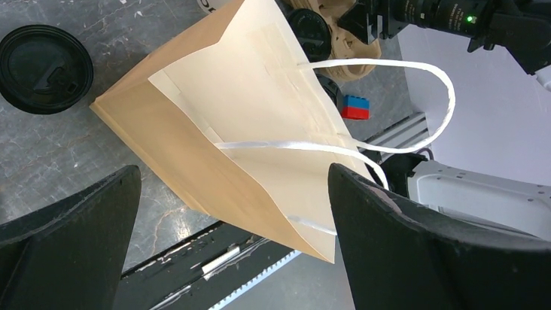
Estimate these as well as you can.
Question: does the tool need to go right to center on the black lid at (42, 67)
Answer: no

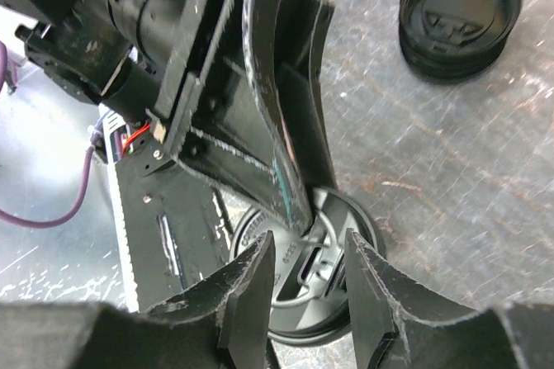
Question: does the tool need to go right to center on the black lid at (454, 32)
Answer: yes

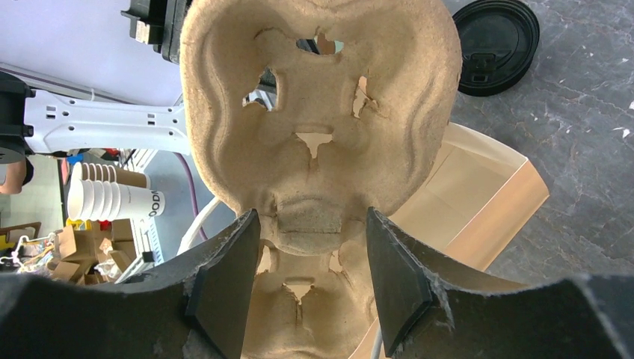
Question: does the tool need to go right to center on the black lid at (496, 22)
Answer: yes

